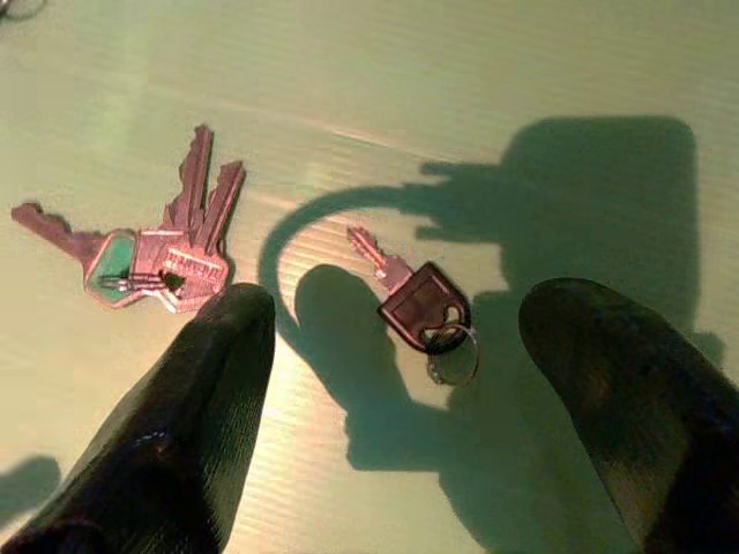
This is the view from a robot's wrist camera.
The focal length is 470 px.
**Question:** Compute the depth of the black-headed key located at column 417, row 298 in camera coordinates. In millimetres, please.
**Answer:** Estimated at 134 millimetres.

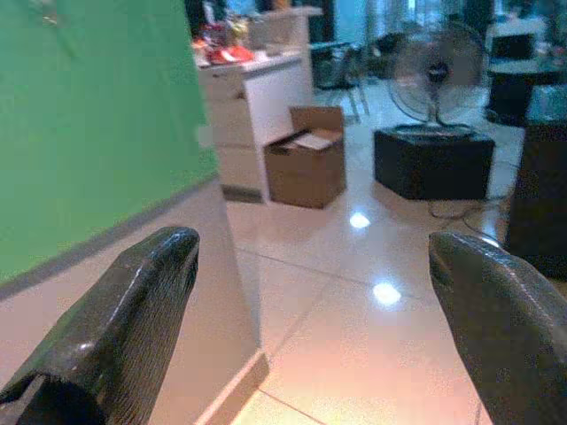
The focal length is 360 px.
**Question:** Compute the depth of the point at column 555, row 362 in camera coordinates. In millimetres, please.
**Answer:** Estimated at 59 millimetres.

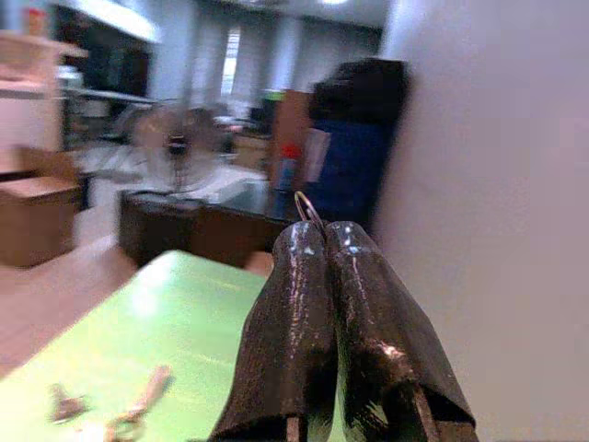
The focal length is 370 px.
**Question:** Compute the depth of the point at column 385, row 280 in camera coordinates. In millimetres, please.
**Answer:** Estimated at 70 millimetres.

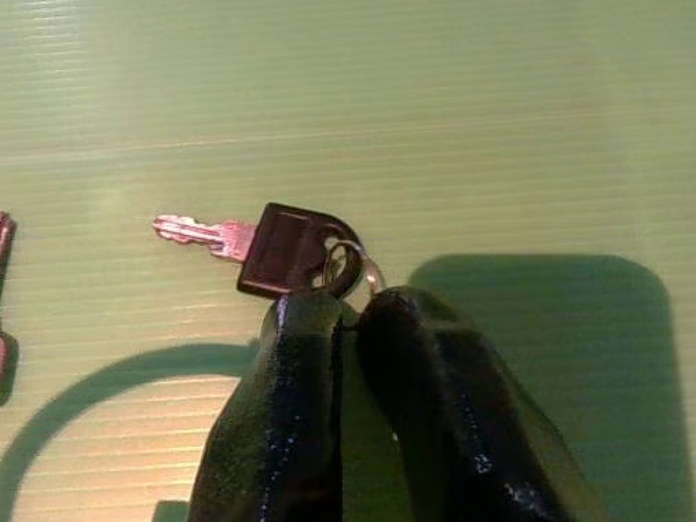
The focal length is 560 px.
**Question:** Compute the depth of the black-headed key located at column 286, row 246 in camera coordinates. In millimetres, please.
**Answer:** Estimated at 114 millimetres.

